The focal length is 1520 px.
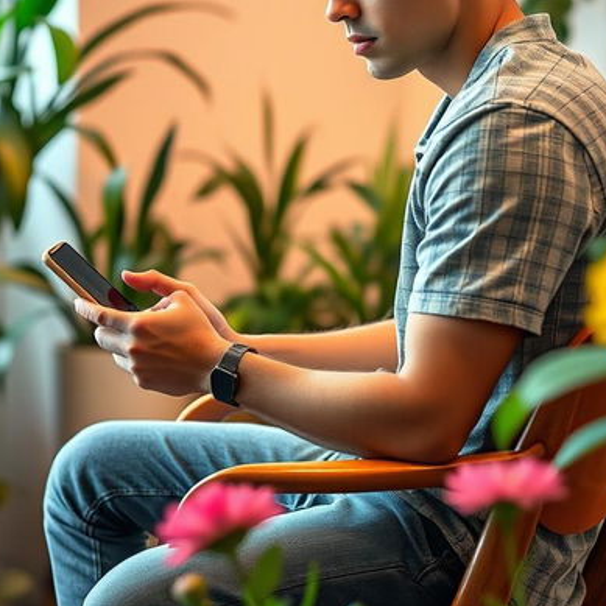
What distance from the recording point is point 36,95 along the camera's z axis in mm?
3774

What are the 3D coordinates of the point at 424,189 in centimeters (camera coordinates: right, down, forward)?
(14, -13, 173)

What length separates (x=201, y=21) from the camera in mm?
3767

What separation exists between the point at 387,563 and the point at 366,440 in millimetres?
155

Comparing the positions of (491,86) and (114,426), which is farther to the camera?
(114,426)

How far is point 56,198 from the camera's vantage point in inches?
137

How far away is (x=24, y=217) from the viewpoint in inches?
141

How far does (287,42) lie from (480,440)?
235cm

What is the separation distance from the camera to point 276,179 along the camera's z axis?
3.91 meters

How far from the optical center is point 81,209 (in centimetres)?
364

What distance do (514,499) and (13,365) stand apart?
2.82 metres

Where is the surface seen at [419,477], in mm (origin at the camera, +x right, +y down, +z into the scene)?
(119, 177, 1542)

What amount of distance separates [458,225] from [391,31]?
0.30 metres

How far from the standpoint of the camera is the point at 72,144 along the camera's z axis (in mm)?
3652

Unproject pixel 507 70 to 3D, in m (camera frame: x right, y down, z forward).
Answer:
(0.23, -0.26, 1.66)

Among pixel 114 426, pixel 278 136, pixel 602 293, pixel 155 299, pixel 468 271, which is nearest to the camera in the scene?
pixel 602 293

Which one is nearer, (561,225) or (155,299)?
(561,225)

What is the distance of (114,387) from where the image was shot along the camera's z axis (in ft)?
11.0

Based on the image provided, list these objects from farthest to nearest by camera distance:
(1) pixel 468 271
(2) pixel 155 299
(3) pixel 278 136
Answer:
(3) pixel 278 136 → (2) pixel 155 299 → (1) pixel 468 271

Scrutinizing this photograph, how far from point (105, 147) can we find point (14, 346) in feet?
1.76

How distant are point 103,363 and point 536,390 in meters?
2.39

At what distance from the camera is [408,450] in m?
1.57

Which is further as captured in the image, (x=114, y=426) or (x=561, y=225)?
(x=114, y=426)
